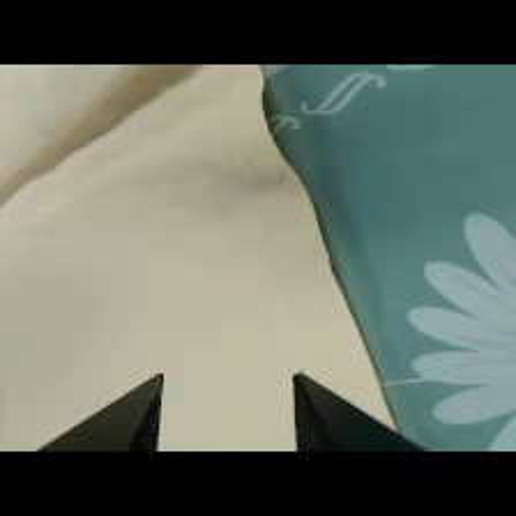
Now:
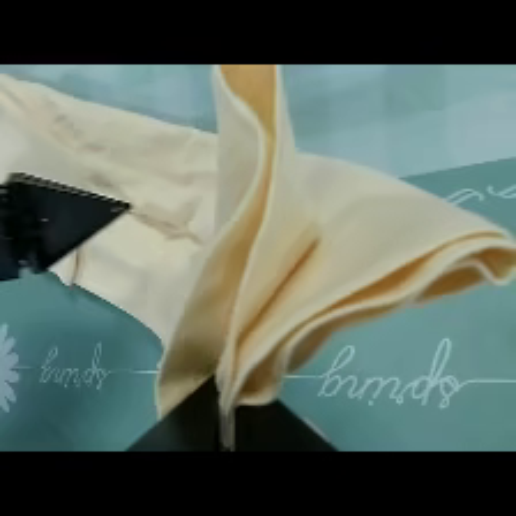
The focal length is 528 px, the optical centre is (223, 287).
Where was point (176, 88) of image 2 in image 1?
out of view
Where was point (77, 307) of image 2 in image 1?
out of view
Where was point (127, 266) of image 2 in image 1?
out of view
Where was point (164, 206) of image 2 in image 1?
out of view
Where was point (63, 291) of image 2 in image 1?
out of view
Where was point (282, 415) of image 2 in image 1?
on the gripper
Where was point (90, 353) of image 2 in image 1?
out of view
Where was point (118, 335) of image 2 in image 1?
out of view
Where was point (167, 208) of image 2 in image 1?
out of view
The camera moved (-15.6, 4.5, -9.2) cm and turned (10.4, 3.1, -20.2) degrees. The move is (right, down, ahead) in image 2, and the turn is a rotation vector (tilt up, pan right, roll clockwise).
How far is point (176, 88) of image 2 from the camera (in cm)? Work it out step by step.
In image 1: out of view, so can't triangulate
Estimated depth ≈ 45.6 cm
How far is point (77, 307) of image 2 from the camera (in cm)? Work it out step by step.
In image 1: out of view, so can't triangulate
Estimated depth ≈ 51.0 cm
